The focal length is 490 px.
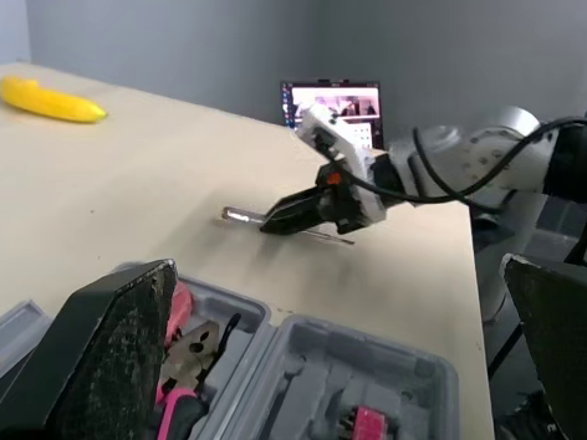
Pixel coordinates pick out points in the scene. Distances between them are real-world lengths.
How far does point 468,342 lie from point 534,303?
283 mm

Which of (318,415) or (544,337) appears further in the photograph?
(318,415)

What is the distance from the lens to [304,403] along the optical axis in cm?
26.1

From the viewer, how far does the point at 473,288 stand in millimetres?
419

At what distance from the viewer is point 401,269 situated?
1.416ft

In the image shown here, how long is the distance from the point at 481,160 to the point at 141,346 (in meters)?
0.337

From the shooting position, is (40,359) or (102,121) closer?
(40,359)

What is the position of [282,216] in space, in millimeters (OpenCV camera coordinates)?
(-9, -3, 442)

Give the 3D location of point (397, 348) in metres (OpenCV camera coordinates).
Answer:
(0.068, 0.084, 0.315)

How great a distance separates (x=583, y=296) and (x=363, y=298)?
311 mm

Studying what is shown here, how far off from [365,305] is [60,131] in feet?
1.430

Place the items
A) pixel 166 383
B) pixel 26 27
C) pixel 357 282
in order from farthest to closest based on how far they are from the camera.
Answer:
1. pixel 26 27
2. pixel 357 282
3. pixel 166 383

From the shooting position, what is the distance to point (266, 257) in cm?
41.0

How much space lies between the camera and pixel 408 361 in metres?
0.311

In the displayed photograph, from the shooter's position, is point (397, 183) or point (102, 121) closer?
point (397, 183)

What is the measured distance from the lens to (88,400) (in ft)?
0.205

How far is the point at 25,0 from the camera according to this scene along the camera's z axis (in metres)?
0.851

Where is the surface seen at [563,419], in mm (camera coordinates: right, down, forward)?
(46, 34, 81)

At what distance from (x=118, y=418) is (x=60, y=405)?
0.017 metres

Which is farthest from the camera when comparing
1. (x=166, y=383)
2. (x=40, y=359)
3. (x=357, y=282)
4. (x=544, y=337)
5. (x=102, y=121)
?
(x=102, y=121)

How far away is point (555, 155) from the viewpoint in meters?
0.349

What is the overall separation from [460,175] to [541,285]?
30.9cm

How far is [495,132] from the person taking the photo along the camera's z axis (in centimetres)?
35.7
